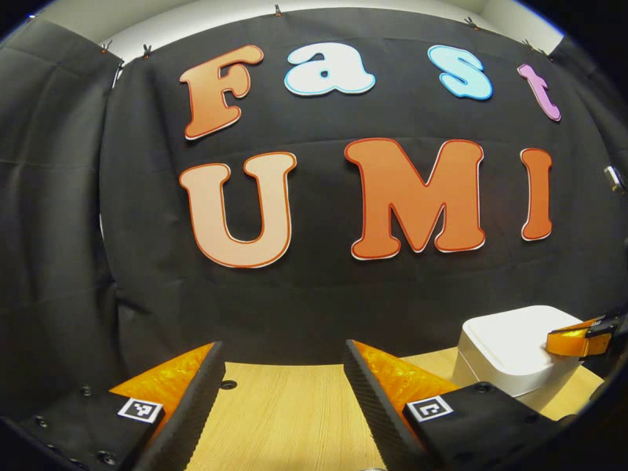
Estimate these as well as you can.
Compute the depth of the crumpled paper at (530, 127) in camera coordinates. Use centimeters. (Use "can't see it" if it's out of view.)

can't see it

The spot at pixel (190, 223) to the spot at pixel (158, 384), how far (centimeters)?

Estimated: 60.2 cm.

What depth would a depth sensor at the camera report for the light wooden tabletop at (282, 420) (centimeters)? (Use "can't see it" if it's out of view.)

38.1 cm, roughly.

